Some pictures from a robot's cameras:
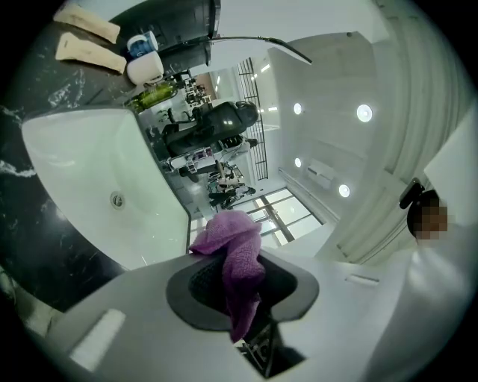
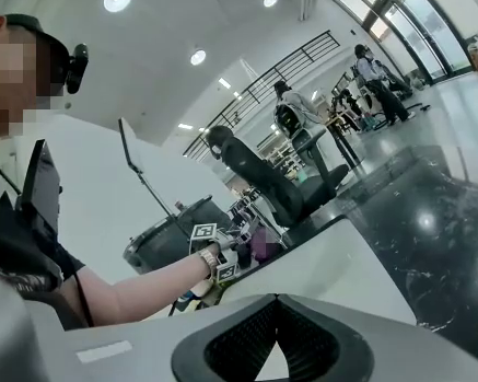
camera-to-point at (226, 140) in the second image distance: 0.9m
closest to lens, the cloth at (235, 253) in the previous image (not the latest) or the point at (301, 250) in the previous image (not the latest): the cloth at (235, 253) in the previous image (not the latest)
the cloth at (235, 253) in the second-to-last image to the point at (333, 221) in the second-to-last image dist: 5.5m
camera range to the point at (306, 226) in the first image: 4.5m
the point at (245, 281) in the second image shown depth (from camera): 0.4m
